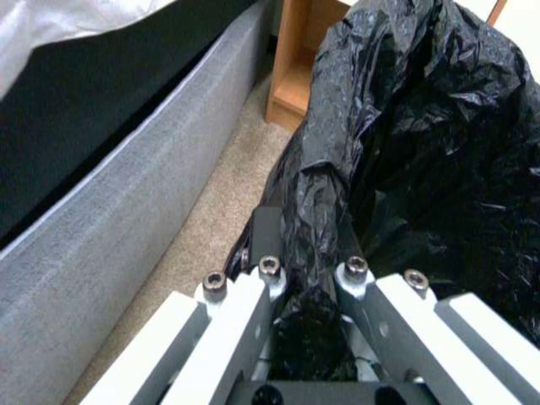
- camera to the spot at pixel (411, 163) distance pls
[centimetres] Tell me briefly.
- Maybe 18.7 cm.
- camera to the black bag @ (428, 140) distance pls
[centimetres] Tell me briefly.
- Maybe 17.8 cm.
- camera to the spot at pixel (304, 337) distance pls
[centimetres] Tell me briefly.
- Maybe 9.4 cm.
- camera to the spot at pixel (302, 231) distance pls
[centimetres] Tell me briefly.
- Maybe 9.8 cm.
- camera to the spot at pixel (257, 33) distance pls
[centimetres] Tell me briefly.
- Maybe 69.6 cm.
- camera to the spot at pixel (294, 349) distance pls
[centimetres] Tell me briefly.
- Maybe 9.7 cm.
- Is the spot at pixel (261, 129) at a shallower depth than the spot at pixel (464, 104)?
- No.
